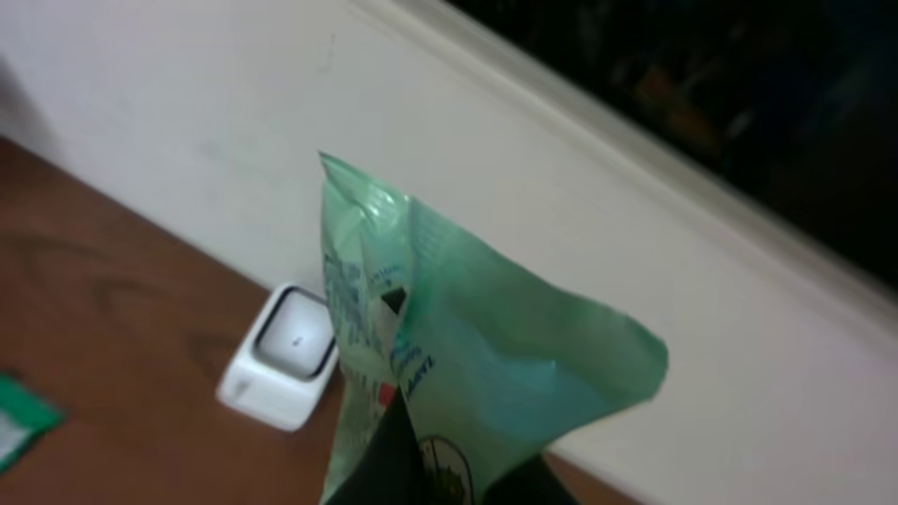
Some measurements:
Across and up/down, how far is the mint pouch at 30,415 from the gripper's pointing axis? Left by 34.2 cm, then down by 20.6 cm.
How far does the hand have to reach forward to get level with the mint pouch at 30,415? About 20.7 cm.
